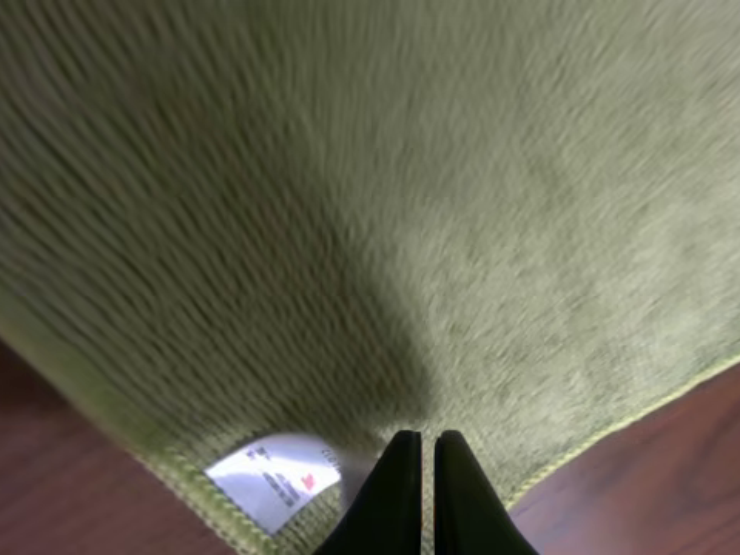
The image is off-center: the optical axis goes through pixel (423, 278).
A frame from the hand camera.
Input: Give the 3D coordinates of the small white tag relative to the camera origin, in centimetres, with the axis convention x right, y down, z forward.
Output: -3.1, 4.1, 10.3
